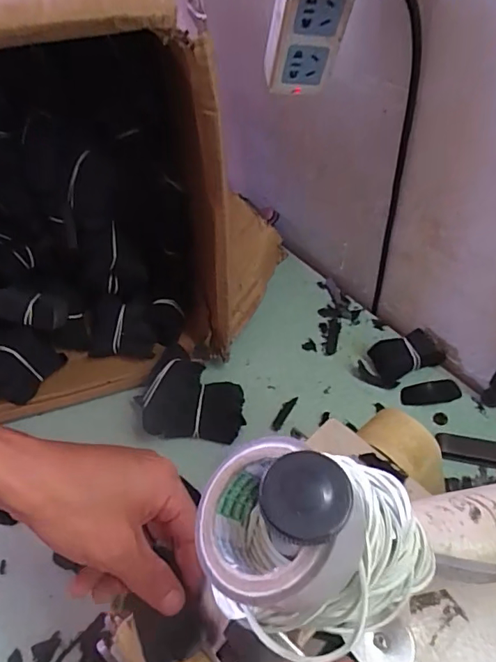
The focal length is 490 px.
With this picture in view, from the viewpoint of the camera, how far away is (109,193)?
538mm

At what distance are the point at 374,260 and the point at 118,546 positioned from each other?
0.433 meters

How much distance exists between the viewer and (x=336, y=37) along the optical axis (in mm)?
408

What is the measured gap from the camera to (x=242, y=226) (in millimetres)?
550

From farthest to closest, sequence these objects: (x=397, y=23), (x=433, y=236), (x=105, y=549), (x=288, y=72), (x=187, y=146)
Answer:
(x=187, y=146) → (x=433, y=236) → (x=288, y=72) → (x=397, y=23) → (x=105, y=549)

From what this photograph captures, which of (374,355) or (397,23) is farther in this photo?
(374,355)

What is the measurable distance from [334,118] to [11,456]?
1.316 feet

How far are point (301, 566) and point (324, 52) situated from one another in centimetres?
41.2

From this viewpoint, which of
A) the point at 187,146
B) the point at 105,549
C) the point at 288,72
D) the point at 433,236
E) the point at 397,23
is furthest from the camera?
the point at 187,146

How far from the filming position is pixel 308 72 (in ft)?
1.416

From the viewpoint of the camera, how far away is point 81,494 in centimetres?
25.2

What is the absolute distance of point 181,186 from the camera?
56.4cm

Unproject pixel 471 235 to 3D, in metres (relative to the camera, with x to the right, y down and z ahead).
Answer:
(0.199, -0.082, 0.442)

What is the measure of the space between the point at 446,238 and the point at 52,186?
0.397 meters

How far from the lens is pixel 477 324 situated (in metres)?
0.499

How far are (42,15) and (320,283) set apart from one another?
429 mm

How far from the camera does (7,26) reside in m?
0.274

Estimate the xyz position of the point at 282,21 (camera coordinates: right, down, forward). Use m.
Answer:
(0.028, -0.235, 0.408)

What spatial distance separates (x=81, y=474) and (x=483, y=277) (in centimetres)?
38.9

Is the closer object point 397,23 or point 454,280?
point 397,23

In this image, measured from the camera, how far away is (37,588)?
1.429ft

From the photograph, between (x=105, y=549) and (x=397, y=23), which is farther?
(x=397, y=23)

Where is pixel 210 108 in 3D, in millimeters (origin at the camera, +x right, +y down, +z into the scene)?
(-23, -139, 332)
